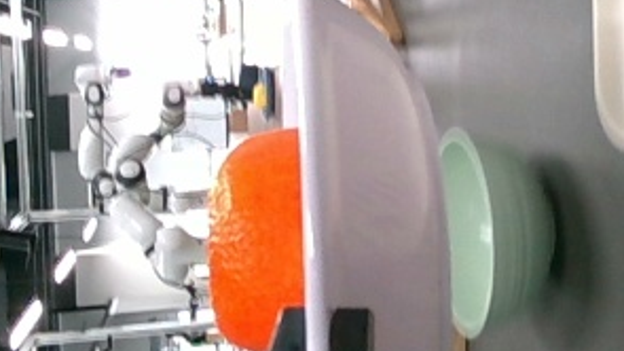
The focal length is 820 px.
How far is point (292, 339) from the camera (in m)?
0.145
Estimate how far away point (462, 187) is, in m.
0.593
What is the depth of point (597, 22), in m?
0.449
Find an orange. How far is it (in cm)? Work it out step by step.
Pixel: (257, 193)
Opposite edges: (251, 137), (258, 350)
Span in pixels = sqrt((258 - 251)^2 + (350 - 137)^2) = 213 px
Actual span ≈ 5.8 cm
Distance from the camera = focal length * actual span / span in pixels = 820 * 5.8 / 213 = 22.3 cm
